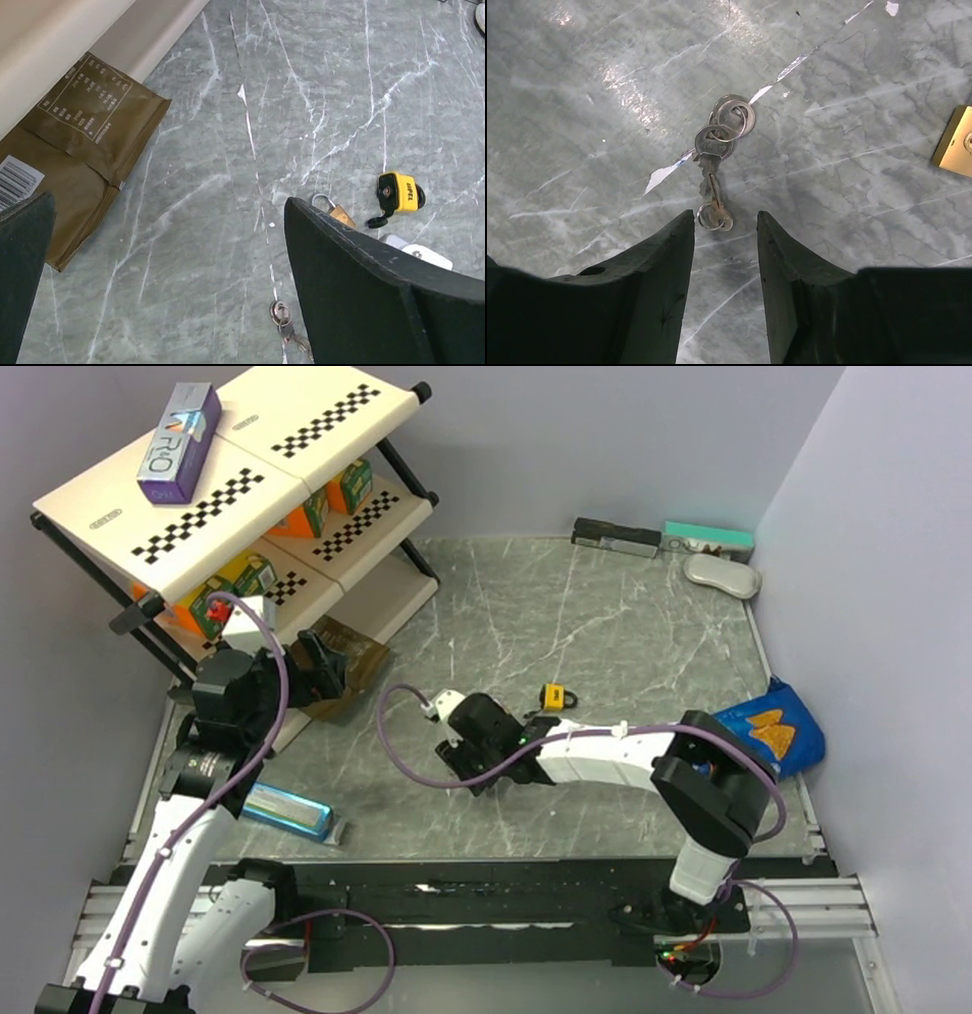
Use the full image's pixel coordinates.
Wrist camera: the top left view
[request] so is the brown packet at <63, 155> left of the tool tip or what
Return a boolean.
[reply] True
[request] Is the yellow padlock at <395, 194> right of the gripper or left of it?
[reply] Right.
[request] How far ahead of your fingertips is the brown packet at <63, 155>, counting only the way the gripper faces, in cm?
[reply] Around 13.5 cm.
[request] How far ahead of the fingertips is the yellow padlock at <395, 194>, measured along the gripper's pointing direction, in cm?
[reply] Around 18.8 cm.
